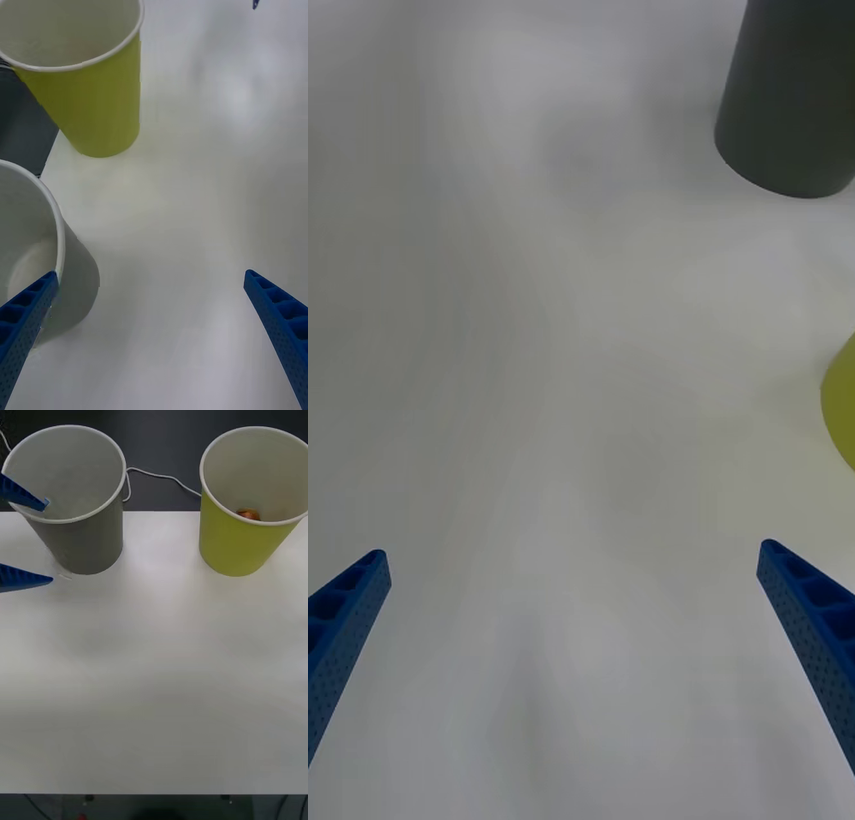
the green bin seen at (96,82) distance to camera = 33.2cm.
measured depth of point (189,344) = 38.3cm.
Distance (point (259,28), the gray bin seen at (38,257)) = 74.7cm.
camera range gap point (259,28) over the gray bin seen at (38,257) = 23.2cm.
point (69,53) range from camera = 46.9cm.
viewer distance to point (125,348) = 38.5cm.
